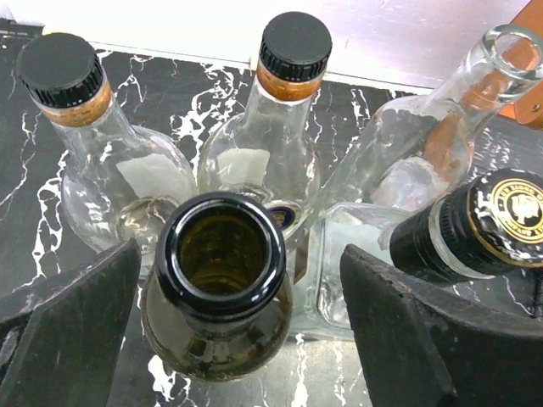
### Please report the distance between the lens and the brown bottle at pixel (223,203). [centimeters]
Looks like 9.4 cm.

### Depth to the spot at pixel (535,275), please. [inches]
It's about 16.0 in away.

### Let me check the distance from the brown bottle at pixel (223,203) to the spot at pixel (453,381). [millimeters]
Best guess: 62 mm.

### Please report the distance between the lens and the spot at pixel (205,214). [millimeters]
Estimated at 95 mm.

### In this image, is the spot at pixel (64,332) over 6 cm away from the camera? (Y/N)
Y.

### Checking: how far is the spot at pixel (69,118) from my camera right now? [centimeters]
It's 13.7 cm away.

